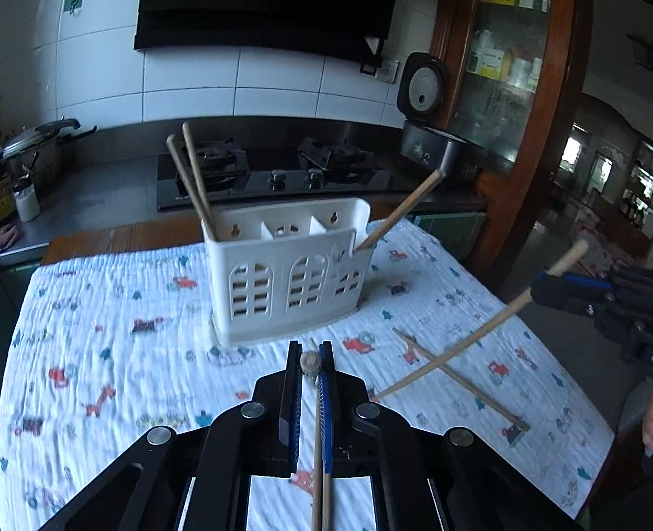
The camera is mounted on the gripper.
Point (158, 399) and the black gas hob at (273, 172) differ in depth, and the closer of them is point (158, 399).
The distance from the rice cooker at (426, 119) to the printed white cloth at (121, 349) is 132.1 cm.
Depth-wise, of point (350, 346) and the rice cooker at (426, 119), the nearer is point (350, 346).
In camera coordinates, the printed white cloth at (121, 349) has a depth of 29.1 cm.
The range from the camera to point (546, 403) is 32.0 cm.
